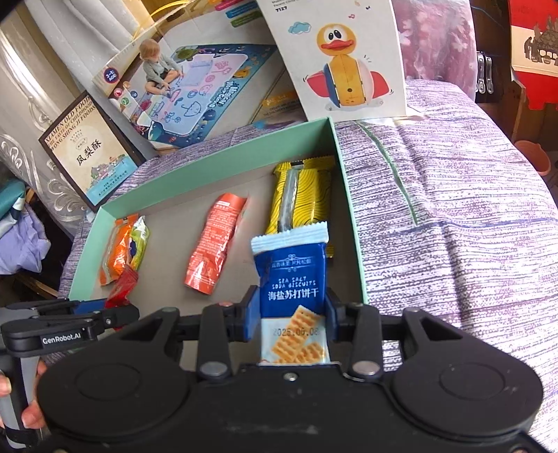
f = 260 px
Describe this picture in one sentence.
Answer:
A black gripper holds a small snack packet over a bin containing a few other colourful packets, on a table with a patterned cloth and illustrated items behind it.
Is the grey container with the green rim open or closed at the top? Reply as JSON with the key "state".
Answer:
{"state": "open"}
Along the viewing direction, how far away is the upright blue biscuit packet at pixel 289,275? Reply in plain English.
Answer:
From where the picture was taken, the upright blue biscuit packet at pixel 289,275 is about 132 mm away.
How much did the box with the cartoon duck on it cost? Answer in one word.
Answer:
Unknown
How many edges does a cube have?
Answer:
A cube has twelve edges.
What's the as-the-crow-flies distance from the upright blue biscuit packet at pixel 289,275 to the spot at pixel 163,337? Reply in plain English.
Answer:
The segment joining the upright blue biscuit packet at pixel 289,275 and the spot at pixel 163,337 has a length of 75 mm.
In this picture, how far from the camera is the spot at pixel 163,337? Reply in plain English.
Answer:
The spot at pixel 163,337 has a depth from the camera of 69 mm.
